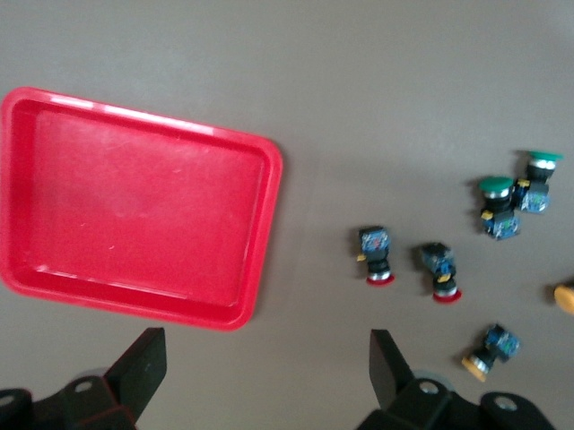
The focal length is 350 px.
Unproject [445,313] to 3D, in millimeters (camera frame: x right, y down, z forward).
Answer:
(231, 140, 513)

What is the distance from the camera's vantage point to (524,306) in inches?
20.31

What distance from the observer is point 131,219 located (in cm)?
46.1

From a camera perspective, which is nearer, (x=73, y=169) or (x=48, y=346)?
(x=73, y=169)

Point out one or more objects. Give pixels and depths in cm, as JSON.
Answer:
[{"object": "red tray", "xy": [260, 225], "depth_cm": 43.9}]

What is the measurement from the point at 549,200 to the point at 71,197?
0.622 m

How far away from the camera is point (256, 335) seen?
0.510 meters

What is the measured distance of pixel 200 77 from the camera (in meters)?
0.423

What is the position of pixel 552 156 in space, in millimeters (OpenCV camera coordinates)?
(330, -79, 433)

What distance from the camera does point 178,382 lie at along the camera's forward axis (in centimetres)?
52.4

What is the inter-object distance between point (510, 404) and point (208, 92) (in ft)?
1.390

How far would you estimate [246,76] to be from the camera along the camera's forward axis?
0.425 m

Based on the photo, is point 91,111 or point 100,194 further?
point 100,194

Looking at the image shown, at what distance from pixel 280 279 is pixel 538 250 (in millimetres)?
373

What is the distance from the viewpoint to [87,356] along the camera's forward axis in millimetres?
508

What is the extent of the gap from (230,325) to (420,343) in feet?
0.941

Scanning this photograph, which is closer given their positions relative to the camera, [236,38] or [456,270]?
[236,38]

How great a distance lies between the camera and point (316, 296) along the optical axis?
1.635 ft
